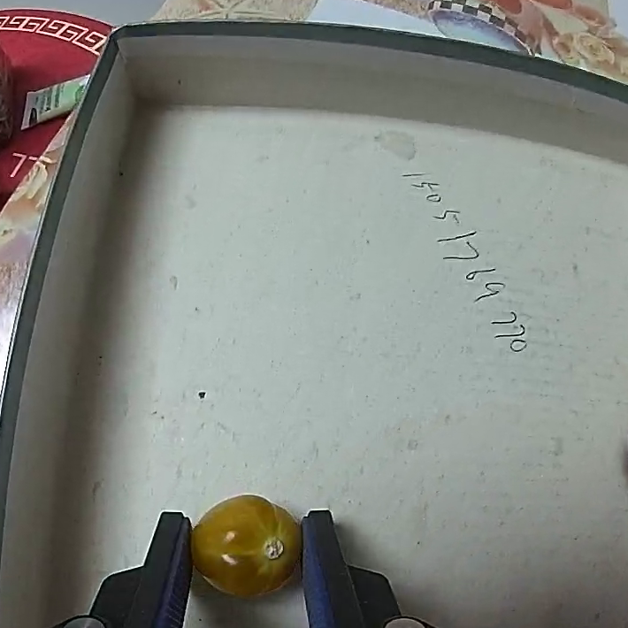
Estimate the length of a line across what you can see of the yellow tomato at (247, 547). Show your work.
True span ≈ 2.3 cm
Endpoints: (247, 494), (247, 598)
Span in the image = 598 - 494 = 104 px
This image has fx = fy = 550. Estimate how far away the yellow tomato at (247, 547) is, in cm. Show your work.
Distance from the camera = focal length * true span / span in the image = 550 * 2.3 / 104 = 12.2 cm
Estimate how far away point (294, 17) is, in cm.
18.2
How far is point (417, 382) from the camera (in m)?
0.14
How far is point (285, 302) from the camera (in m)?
0.15
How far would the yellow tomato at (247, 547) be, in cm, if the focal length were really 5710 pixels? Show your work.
Distance from the camera = focal length * true span / span in the image = 5710 * 2.3 / 104 = 126.3 cm
